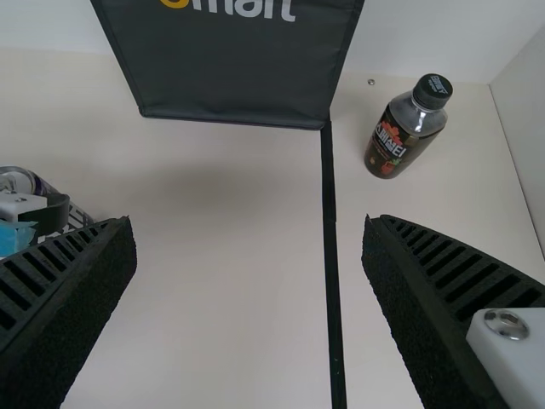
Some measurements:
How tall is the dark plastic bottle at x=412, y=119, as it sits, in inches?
6.4

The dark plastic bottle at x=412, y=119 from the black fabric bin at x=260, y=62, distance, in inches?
8.0

